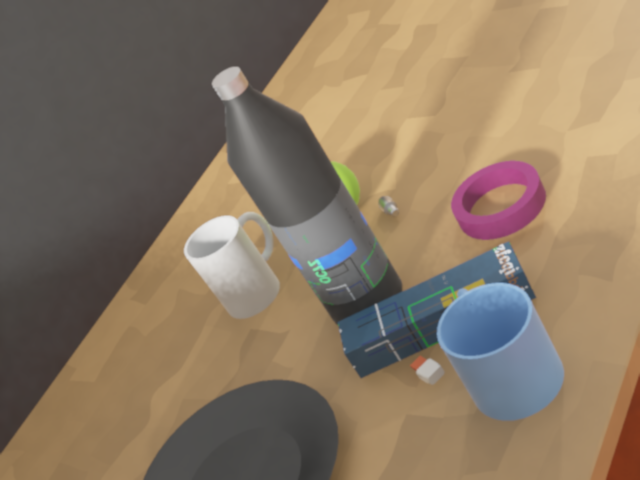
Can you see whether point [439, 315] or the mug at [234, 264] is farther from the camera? the mug at [234, 264]
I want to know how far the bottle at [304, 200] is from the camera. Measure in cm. 100.1 cm
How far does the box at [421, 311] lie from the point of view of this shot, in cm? 101.6 cm
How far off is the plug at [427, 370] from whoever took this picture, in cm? 99.2 cm
